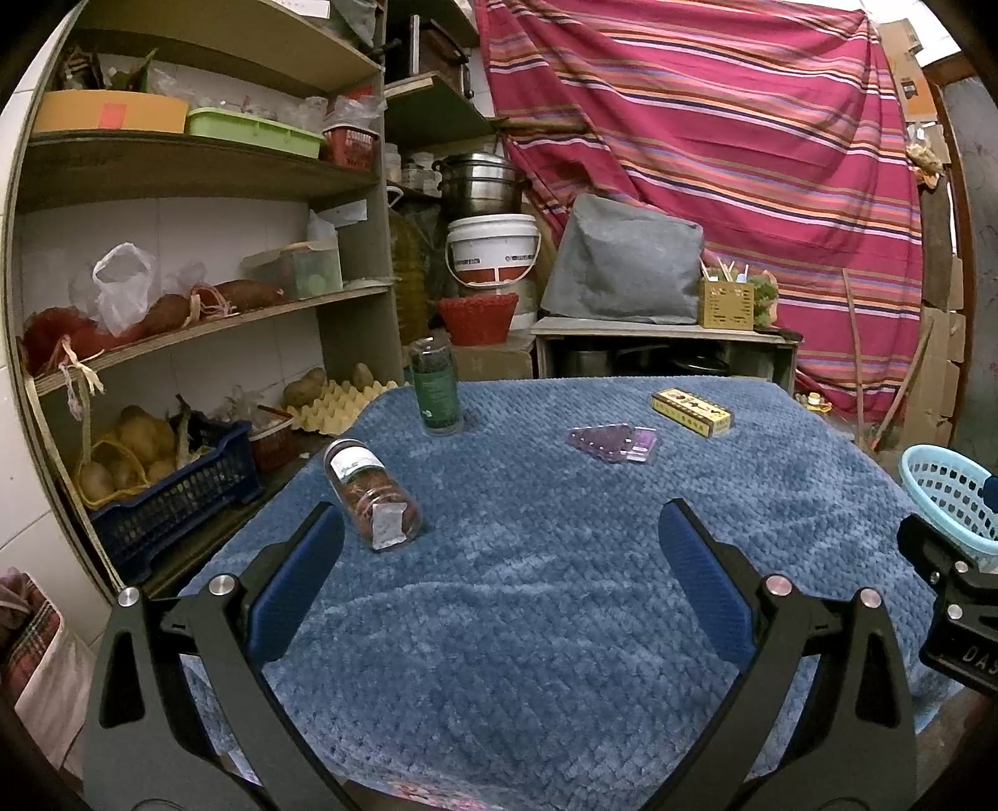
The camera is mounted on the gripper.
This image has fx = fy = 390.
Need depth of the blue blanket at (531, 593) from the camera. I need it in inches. 9.6 inches.
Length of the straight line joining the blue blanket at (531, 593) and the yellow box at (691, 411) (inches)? 13.9 inches.
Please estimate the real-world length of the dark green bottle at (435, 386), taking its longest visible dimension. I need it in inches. 5.2 inches.
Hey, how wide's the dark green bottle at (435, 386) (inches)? 2.2 inches.
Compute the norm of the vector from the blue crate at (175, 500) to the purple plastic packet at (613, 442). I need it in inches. 23.4 inches.
